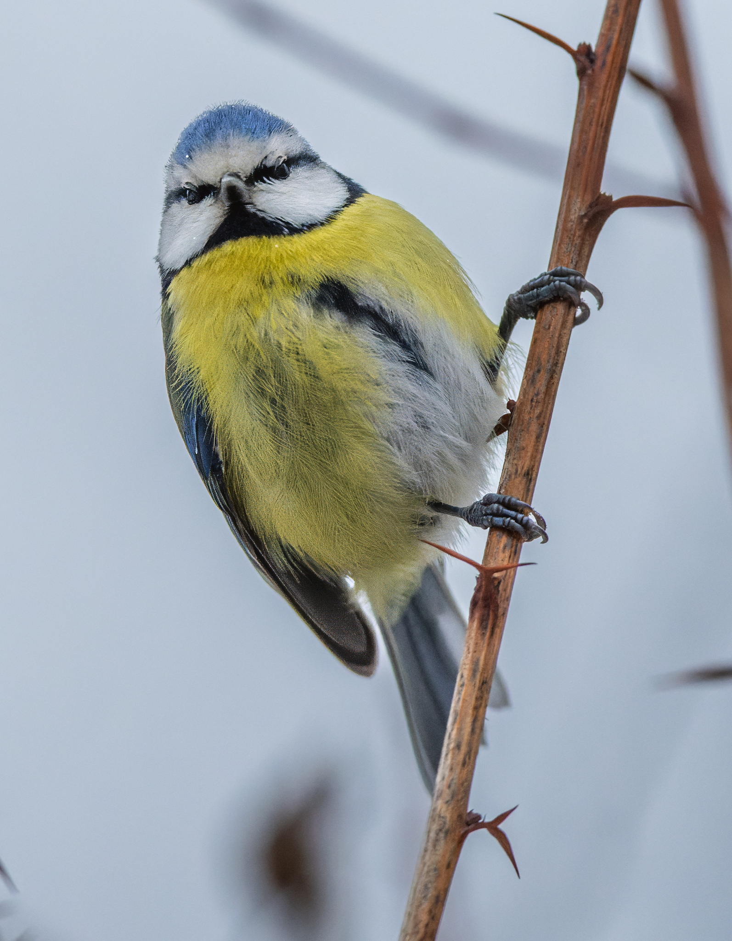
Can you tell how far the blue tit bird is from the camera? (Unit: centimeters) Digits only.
17.4
